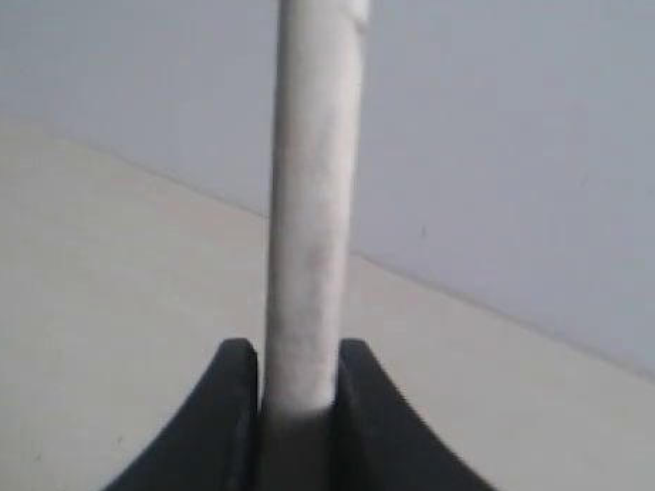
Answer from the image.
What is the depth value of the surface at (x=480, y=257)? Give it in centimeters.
Close to 50.2 cm.

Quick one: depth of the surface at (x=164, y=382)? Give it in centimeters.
Approximately 45.2 cm.

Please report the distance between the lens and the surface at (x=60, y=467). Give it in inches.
Around 15.8 in.

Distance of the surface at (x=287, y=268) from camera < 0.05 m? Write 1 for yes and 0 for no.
0

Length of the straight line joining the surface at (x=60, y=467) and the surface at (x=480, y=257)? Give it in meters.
My estimate is 0.302 m.

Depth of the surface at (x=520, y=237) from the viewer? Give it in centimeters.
The camera is 47.4 cm from the surface at (x=520, y=237).

